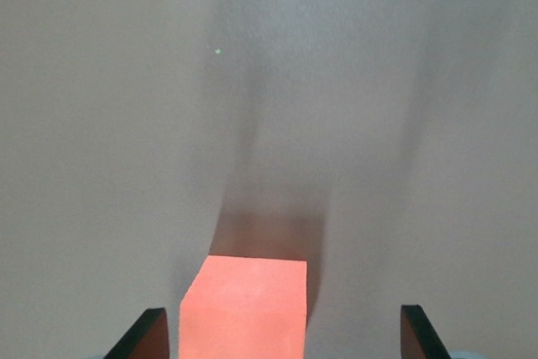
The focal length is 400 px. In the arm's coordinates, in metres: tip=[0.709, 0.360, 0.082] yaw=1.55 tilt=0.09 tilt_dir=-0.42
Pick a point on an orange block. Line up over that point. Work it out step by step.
Orange block: at (245, 332)
Going straight down, the gripper lands at: (296, 239)
Gap right in the picture ≈ -0.021 m
Gap up in the picture ≈ -0.020 m
Picture right, in the arm's axes = (cos(yaw), sin(yaw)) = (cos(1.55), sin(1.55)) = (0.021, 1.000)
Picture up, in the arm's axes = (-sin(yaw), cos(yaw)) = (-1.000, 0.021)
Move = gap right × picture right + gap up × picture up = -0.021 × (0.021, 1.000) + (-0.020) × (-1.000, 0.021) = (0.020, -0.021) m
Target = tip + move = (0.709, 0.360) + (0.020, -0.021) = (0.729, 0.339) m
Distance to move = √(0.020² + (-0.021)²) = 0.029 m
Lined up before moving (within 0.02 m)? 0.029 ≥ 0.02, so no
